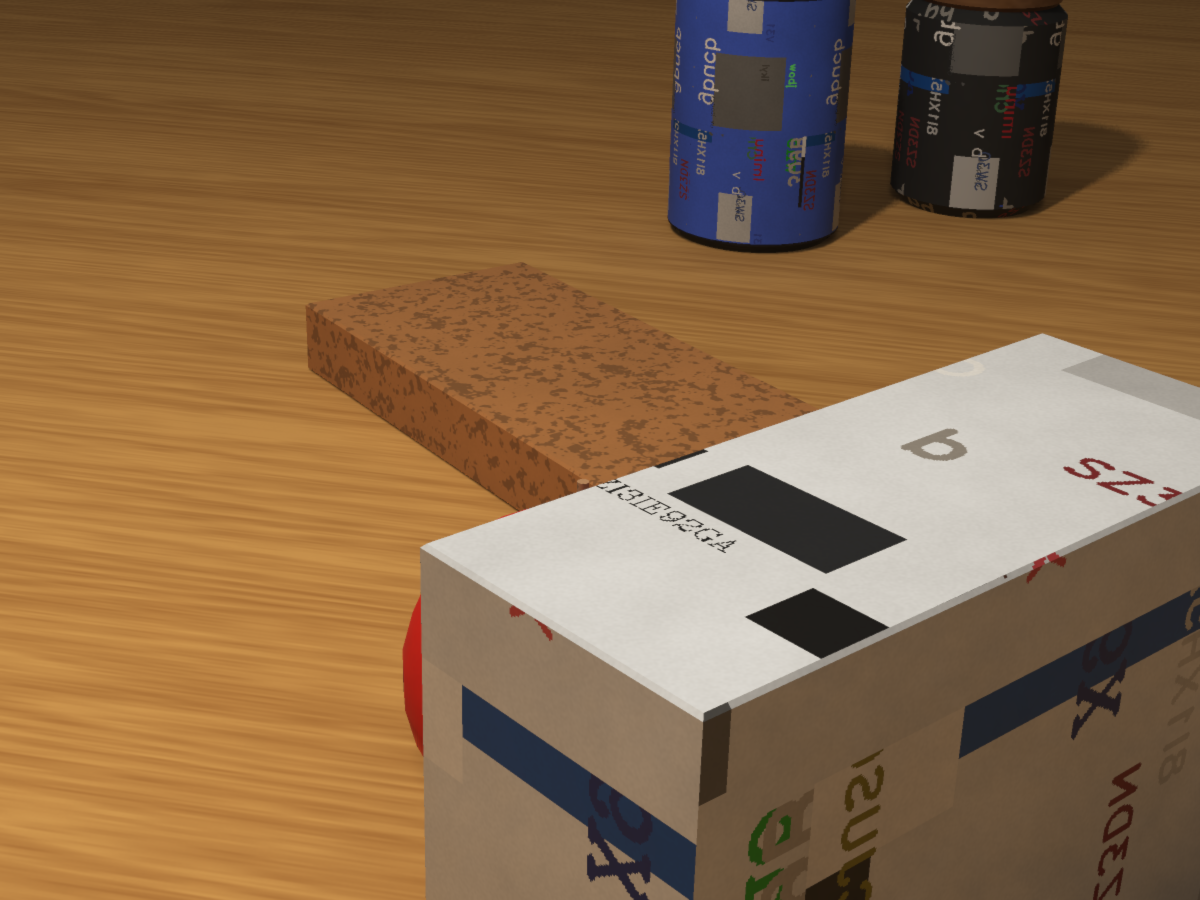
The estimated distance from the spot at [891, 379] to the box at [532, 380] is 14.4 centimetres.
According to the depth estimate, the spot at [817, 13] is 74.2 centimetres from the camera.
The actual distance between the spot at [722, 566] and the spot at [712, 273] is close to 47.1 centimetres.
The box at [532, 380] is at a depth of 58.0 centimetres.
